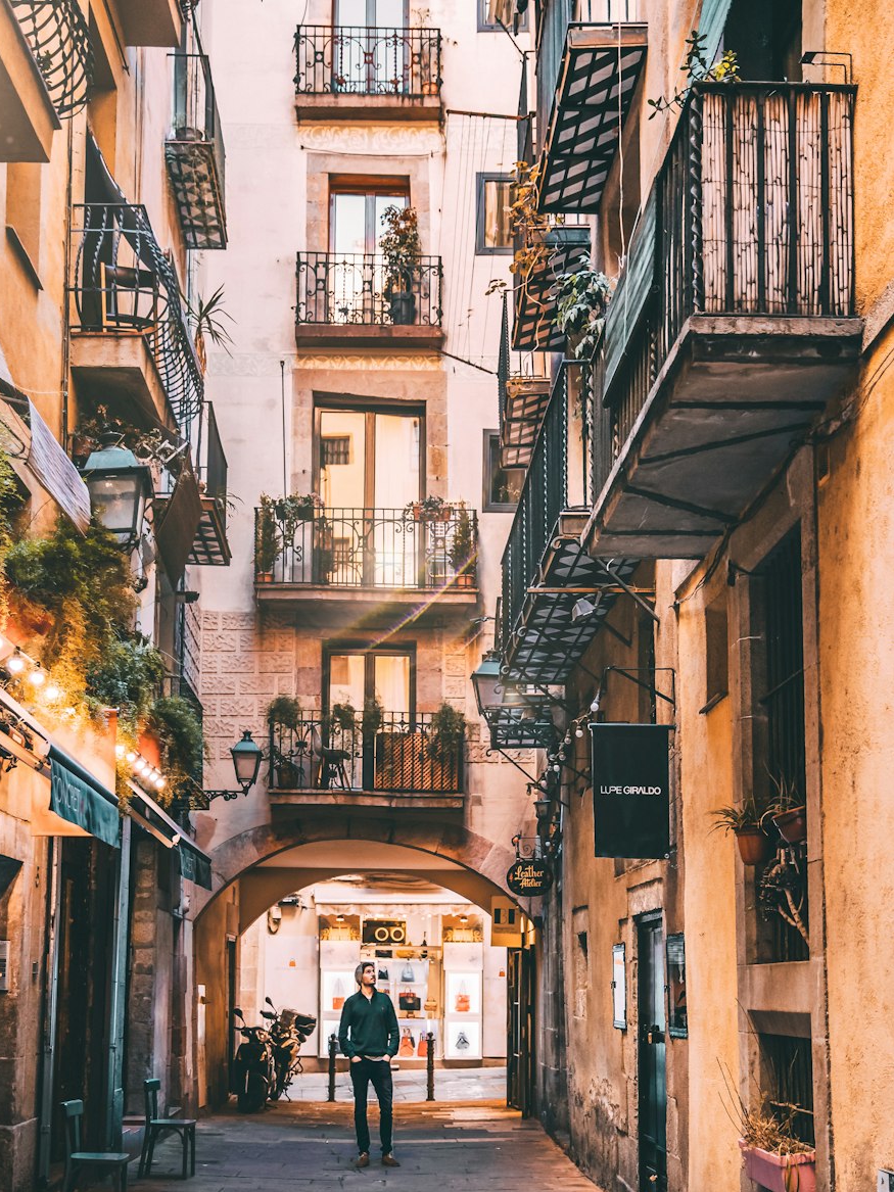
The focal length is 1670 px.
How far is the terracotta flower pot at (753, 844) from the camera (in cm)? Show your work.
Edge pixels: (750, 826), (750, 866)
Physical size ~ 20.7 cm
Size in the image = 866 - 826 = 40 px
Depth = focal length * physical size / size in the image = 1670 * 20.7 / 40 = 864.2 cm
